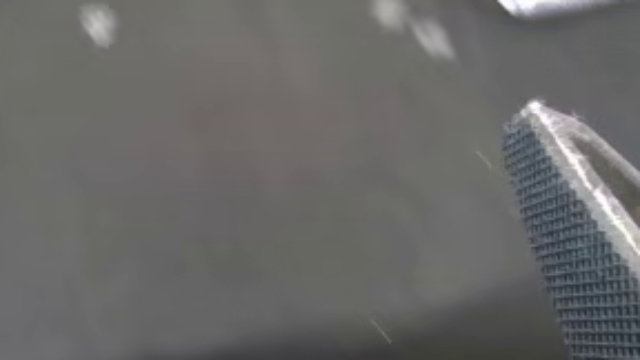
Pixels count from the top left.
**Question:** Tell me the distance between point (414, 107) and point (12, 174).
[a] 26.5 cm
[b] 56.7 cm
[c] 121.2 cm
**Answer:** a

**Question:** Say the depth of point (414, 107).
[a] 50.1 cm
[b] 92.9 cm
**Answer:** a

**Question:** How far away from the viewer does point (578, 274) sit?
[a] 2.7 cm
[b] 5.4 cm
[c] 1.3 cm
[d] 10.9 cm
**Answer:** d

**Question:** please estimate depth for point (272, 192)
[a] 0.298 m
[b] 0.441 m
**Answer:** b

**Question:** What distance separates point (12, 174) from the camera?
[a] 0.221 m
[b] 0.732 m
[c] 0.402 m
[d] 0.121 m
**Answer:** c

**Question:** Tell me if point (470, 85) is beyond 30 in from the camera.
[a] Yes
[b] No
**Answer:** b

